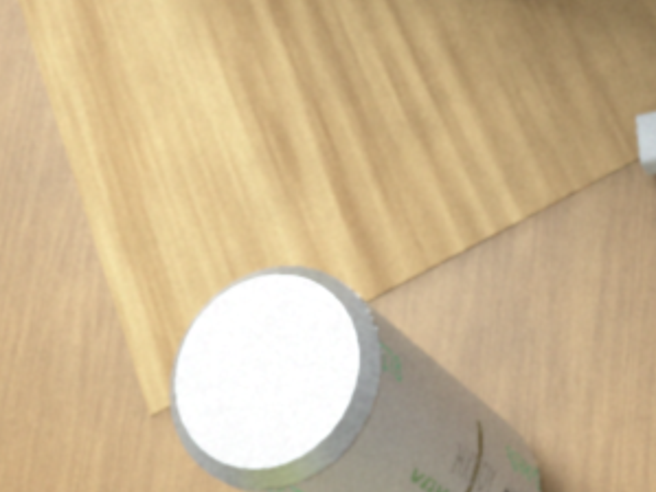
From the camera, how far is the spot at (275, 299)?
About 381 millimeters.
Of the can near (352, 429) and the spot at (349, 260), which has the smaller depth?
The can near (352, 429).
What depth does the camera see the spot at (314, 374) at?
About 370 millimeters.
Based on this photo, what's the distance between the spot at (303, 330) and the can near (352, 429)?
About 26 millimeters.
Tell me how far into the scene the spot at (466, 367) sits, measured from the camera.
About 504 millimeters.
